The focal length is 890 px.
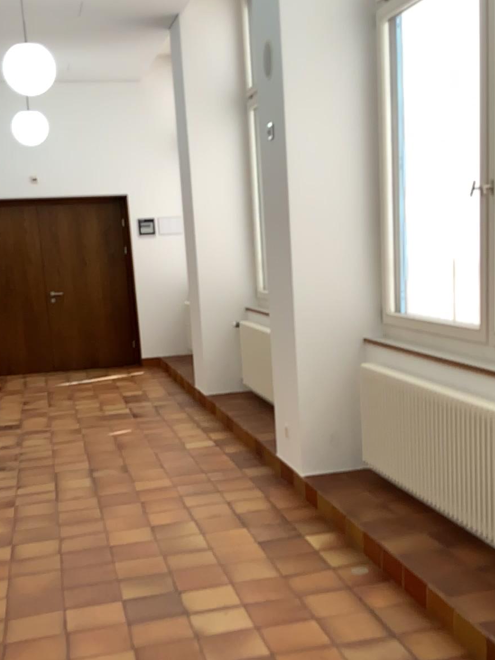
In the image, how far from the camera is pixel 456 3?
4.33m

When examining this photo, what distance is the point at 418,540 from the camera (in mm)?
4163

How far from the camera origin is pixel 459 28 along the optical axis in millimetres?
4295

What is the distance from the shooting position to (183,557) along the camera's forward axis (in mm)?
4298

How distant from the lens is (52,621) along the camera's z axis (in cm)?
364

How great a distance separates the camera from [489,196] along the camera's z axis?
160 inches

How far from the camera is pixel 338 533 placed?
453cm

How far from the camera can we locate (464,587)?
354 centimetres

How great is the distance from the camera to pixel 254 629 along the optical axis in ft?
11.3
